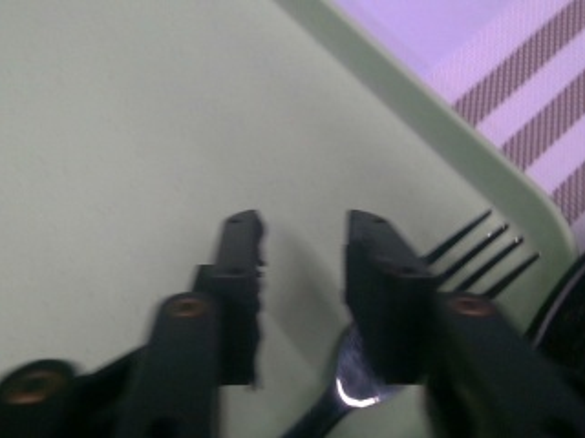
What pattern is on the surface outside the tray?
Light and dark stripes
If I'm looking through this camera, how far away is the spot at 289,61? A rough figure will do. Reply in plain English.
About 150 mm from the camera.
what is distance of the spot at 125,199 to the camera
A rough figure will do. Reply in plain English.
About 133 mm.
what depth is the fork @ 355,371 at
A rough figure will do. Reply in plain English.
Approximately 122 mm.
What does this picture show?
A dark two-fingered gripper is held over a pale tray with a fork in it, with a patterned surface beyond the tray's edge.
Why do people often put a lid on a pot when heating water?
The lid keeps heat in, so the water boils sooner.
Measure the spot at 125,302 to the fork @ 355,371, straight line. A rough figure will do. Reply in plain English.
They're about 75 mm apart.
